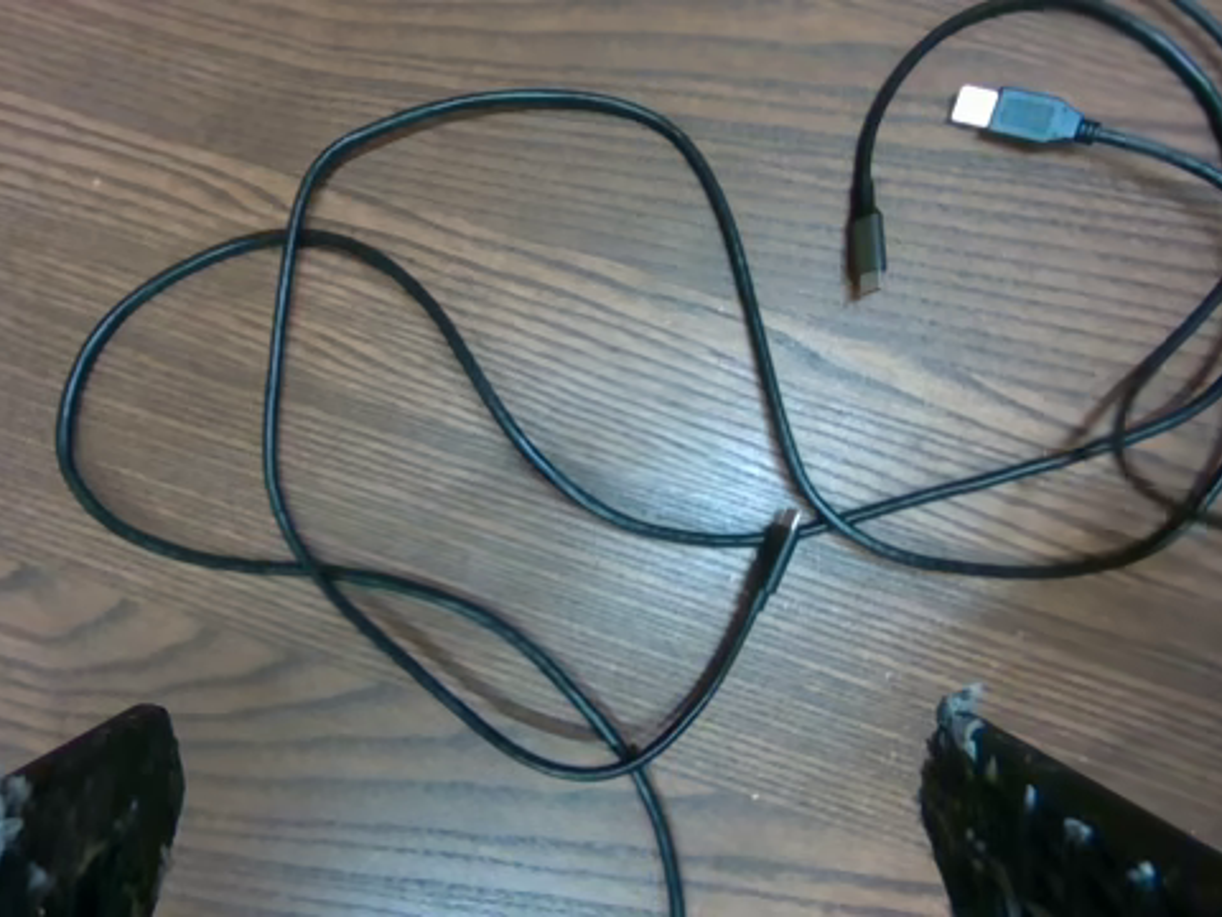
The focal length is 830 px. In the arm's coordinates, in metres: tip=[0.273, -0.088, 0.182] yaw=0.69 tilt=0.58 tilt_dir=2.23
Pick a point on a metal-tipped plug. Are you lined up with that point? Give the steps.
Metal-tipped plug: pixel (1014, 113)
Spot straight below the gripper: (542, 627)
Error right in the image ≈ 0.166 m
Error up in the image ≈ 0.181 m
Image right, in the arm's axes = (cos(yaw), sin(yaw)) = (cos(0.69), sin(0.69)) = (0.771, 0.637)
Image up, in the arm's axes = (-sin(yaw), cos(yaw)) = (-0.637, 0.771)
Move = error right × image right + error up × image up = 0.166 × (0.771, 0.637) + 0.181 × (-0.637, 0.771) = (0.013, 0.245) m
Target = tip + move = (0.273, -0.088) + (0.013, 0.245) = (0.286, 0.157) m
Distance to move = √(0.013² + 0.245²) = 0.245 m
Lined up (within 0.02 m)? 0.245 ≥ 0.02, so no
